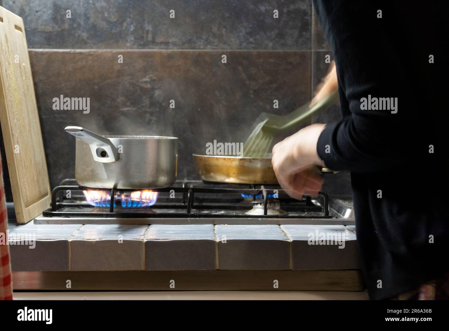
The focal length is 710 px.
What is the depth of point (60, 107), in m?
1.52
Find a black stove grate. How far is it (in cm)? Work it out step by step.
Pixel: (191, 201)
Opposite edges: (43, 212), (327, 201)
Size in pixels = √((327 − 43)² + (212 − 201)²) = 284 px
Real size ≈ 53.7 cm
Distance = focal length × real size / size in pixels = 710 × 53.7 / 284 = 134.2 cm
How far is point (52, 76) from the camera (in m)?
1.52
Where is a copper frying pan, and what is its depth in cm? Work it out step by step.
Pixel: (236, 169)
Opposite edges: (196, 166), (332, 171)
Size in pixels = √((332 − 196)² + (171 − 166)²) = 136 px
Real size ≈ 25.7 cm
Distance = focal length × real size / size in pixels = 710 × 25.7 / 136 = 134.2 cm
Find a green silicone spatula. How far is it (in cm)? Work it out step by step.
Pixel: (279, 124)
Opposite edges: (243, 148), (337, 91)
Size in pixels = √((337 − 243)² + (148 − 91)²) = 110 px
Real size ≈ 21.5 cm
Distance = focal length × real size / size in pixels = 710 × 21.5 / 110 = 138.8 cm
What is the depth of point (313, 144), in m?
0.99
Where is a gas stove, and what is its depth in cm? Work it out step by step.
Pixel: (191, 206)
Opposite edges: (36, 217), (353, 211)
Size in pixels = √((353 − 36)² + (217 − 211)²) = 317 px
Real size ≈ 58.7 cm
Distance = focal length × real size / size in pixels = 710 × 58.7 / 317 = 131.5 cm
